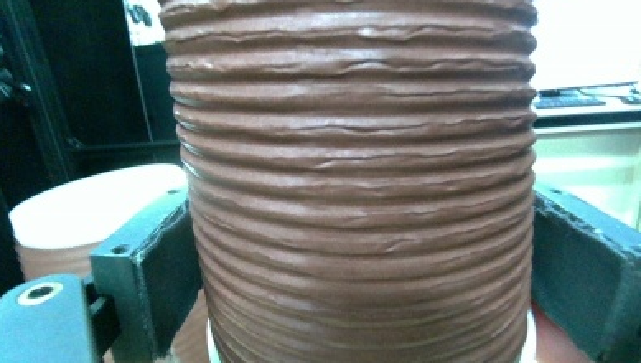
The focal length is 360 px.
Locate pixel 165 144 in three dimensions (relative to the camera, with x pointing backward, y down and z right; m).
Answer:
(-1.222, -0.125, -0.523)

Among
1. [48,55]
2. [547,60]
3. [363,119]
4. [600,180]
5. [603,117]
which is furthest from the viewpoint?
[547,60]

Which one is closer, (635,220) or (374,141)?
(374,141)

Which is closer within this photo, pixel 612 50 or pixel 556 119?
pixel 556 119

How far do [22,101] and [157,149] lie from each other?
42.3 cm

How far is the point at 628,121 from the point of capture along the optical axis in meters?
1.019

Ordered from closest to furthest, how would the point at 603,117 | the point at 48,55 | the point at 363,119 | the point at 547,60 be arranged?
the point at 363,119, the point at 603,117, the point at 48,55, the point at 547,60

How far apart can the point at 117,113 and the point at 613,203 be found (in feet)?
6.425

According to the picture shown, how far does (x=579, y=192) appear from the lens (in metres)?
1.440

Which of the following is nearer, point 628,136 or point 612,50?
point 628,136

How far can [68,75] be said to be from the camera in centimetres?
124.1

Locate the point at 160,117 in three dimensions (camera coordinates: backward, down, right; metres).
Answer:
(-1.341, -0.236, -0.592)

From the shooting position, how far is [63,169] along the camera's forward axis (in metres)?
1.262

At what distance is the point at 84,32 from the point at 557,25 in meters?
1.904

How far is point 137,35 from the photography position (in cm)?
125.5

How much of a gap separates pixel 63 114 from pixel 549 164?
6.058 ft

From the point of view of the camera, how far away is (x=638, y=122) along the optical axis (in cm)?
102.0

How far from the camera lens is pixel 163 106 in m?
1.328

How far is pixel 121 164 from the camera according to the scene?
1.285m

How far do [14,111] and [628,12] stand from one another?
2.387 metres

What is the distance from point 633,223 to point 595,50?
30.61 inches

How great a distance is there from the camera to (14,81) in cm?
112.3

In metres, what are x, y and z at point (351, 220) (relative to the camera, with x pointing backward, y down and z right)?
(-0.053, 0.006, 0.005)
